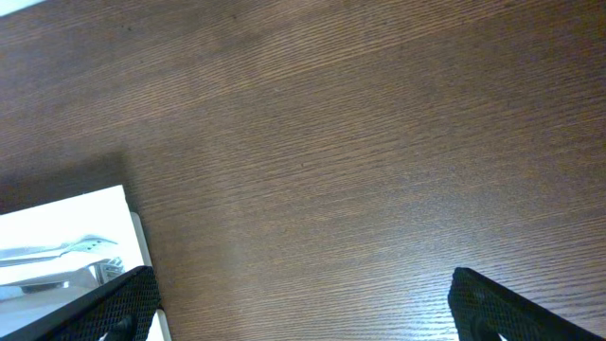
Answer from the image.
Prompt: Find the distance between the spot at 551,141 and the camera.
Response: It's 0.26 m away.

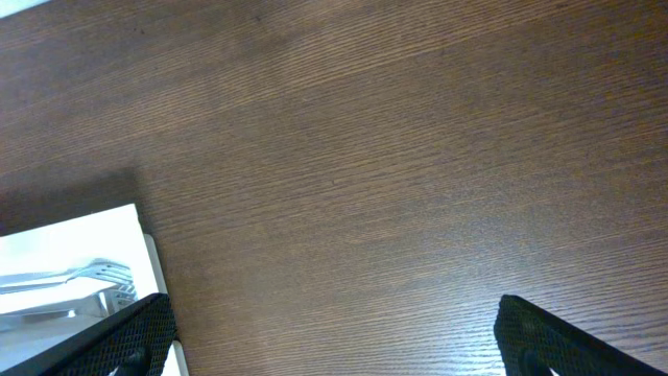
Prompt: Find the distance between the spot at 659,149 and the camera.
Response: It's 0.25 m away.

